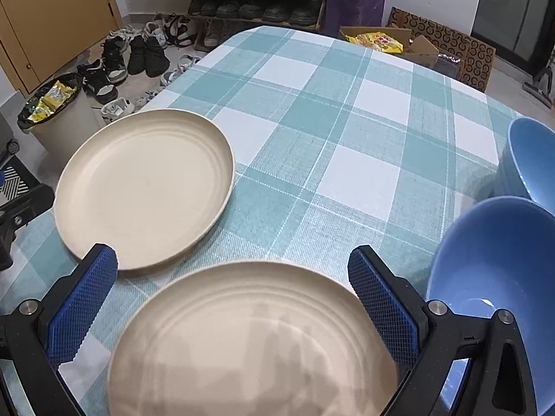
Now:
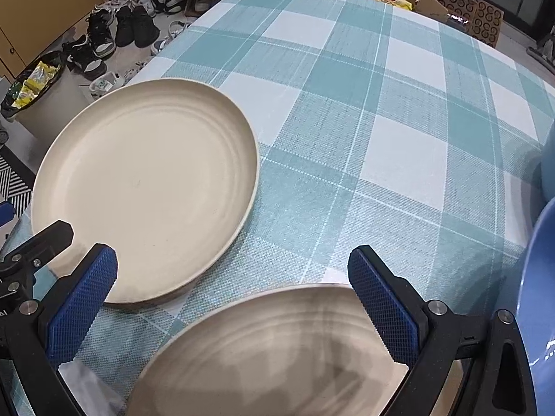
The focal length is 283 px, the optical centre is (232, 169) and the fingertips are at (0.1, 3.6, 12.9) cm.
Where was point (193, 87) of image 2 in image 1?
[192, 117]
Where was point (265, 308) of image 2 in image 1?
[232, 278]
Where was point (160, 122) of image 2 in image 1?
[163, 143]
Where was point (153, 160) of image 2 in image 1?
[155, 172]
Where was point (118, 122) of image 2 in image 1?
[127, 142]
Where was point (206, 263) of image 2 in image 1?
[185, 245]
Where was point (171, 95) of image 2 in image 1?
[174, 123]
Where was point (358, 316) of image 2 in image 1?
[309, 296]
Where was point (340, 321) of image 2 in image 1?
[292, 297]
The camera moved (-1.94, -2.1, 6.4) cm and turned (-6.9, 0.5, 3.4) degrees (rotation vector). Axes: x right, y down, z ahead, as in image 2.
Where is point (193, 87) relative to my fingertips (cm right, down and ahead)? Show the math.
Same point in image 1: (192, 117)
Lens distortion: small
Without the rotation = (192, 117) rotated by (6.9, -0.5, -3.4) degrees = (184, 83)
Shift in x = 184 - 193 = -9 px, too small to triangulate
Estimated depth ≈ 24.4 cm
Right of the camera ≈ -3.5 cm
Down from the camera ≈ -7.4 cm
From the fingertips = (right, down, depth) - fingertips = (-3.5, -7.4, 24.4) - (0.1, 3.6, 12.9) = (-3.6, -11.0, 11.5) cm
Between the fingers? no
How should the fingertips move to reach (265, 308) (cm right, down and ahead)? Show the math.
Same point in image 1: (232, 278)
Lens distortion: too large to triangulate
Estimated depth ≈ 14.1 cm
Right of the camera ≈ 1.8 cm
Down from the camera ≈ 7.6 cm
From the fingertips = (right, down, depth) - fingertips = (1.8, 7.6, 14.1) - (0.1, 3.6, 12.9) = (1.7, 4.0, 1.2) cm
Between the fingers? no
